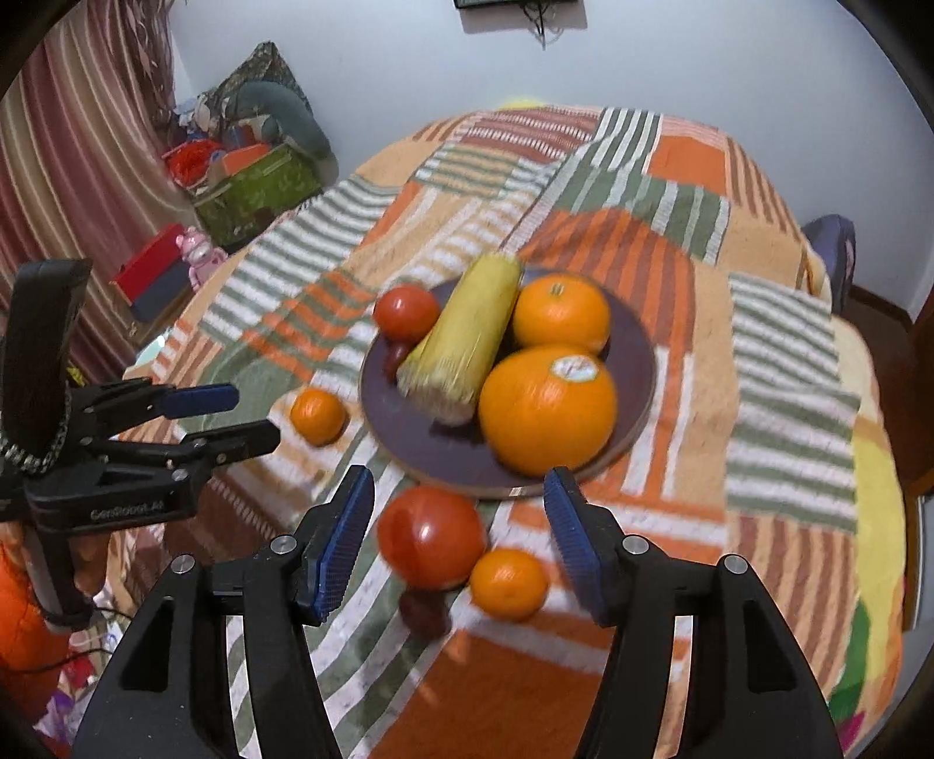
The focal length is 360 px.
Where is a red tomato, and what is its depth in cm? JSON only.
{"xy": [406, 311], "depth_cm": 23.3}
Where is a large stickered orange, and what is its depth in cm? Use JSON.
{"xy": [547, 409], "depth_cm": 14.9}
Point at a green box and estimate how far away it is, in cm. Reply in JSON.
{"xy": [257, 193], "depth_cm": 113.0}
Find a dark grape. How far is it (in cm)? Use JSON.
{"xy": [424, 613], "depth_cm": 14.0}
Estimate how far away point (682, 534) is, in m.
0.141
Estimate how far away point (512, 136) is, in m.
0.429
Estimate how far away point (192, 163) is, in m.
1.027
